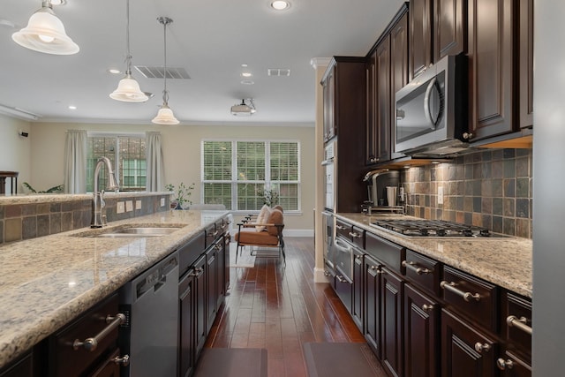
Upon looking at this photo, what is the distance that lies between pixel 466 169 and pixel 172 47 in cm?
313

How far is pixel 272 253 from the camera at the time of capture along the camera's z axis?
602 cm

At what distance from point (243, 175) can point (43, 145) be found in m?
4.55

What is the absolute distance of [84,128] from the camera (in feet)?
26.0

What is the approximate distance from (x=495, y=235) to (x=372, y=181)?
1610 millimetres

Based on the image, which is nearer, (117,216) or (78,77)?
(117,216)

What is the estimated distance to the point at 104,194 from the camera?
240 centimetres

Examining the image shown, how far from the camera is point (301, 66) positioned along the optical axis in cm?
432

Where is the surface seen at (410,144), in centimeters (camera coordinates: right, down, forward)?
(86, -30, 231)

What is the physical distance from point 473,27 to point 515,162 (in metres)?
0.73

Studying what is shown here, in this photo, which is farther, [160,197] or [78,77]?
[78,77]

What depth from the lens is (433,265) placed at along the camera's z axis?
4.68ft

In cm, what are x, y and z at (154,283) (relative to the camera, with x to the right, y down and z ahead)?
(-47, 35, 126)

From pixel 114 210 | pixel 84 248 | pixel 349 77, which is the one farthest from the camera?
pixel 349 77

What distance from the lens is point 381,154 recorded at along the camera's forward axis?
3.11 metres

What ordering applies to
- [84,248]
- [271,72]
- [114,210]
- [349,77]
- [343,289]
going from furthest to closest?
[271,72] → [349,77] → [343,289] → [114,210] → [84,248]

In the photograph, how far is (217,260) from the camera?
2.79 metres

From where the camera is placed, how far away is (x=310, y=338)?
2.61 m

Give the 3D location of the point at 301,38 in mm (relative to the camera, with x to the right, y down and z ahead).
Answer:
(194, -1533, 3510)

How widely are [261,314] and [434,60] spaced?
2.45 meters

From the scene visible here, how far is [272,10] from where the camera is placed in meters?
2.96

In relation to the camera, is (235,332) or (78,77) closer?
(235,332)

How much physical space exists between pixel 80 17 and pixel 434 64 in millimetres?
3008
